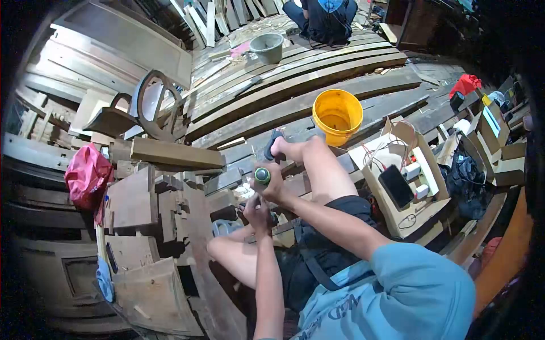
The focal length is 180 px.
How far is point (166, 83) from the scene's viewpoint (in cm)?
120.3

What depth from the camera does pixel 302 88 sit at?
47.53 inches

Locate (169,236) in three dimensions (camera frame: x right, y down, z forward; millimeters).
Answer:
(-405, 255, 589)

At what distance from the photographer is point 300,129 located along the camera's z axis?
1232mm

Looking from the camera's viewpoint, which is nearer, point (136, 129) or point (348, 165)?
point (348, 165)

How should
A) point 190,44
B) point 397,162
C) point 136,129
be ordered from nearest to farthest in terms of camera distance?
point 397,162 → point 136,129 → point 190,44

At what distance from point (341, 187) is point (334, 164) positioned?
83 millimetres

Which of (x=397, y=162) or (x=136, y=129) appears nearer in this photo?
(x=397, y=162)

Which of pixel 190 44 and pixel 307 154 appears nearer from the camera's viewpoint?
pixel 307 154

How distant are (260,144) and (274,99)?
376 mm

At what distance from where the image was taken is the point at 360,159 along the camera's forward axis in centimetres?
58.2

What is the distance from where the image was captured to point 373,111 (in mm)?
1077

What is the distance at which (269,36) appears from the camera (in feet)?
3.61

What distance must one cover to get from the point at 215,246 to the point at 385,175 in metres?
0.66

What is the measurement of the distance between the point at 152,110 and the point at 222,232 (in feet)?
3.61

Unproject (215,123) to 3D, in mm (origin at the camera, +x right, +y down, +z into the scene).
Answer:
(-434, -405, 1311)

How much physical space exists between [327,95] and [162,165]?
1089 mm

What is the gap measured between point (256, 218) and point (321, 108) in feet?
2.48

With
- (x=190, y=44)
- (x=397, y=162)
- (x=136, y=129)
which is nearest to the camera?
(x=397, y=162)

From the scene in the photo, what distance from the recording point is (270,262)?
43.4 centimetres

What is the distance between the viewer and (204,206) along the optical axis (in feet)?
3.00

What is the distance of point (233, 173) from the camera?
1.21 meters

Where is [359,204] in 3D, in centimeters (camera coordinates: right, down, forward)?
(23.9, 8.1, 42.0)
